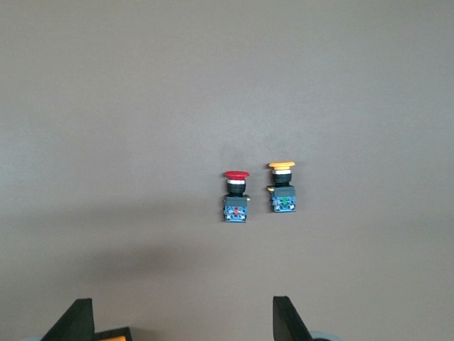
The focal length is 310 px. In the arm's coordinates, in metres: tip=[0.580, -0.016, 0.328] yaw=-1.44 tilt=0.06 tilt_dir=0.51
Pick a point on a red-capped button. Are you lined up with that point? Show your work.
Red-capped button: at (237, 176)
Spot straight below the gripper: (199, 215)
Error right in the picture: about 0.060 m
Error up in the picture: about 0.064 m
Picture right, in the arm's axes = (cos(yaw), sin(yaw)) = (cos(-1.44), sin(-1.44)) = (0.130, -0.991)
Picture up, in the arm's axes = (-sin(yaw), cos(yaw)) = (0.991, 0.130)
Move = error right * picture right + error up * picture up = 0.060 * (0.130, -0.991) + 0.064 * (0.991, 0.130) = (0.071, -0.051) m
Goal = tip + move = (0.580, -0.016) + (0.071, -0.051) = (0.651, -0.067) m
Distance to move = sqrt(0.071^2 + (-0.051)^2) = 0.087 m
Lined up (within 0.02 m)? 0.087 >= 0.02, so no
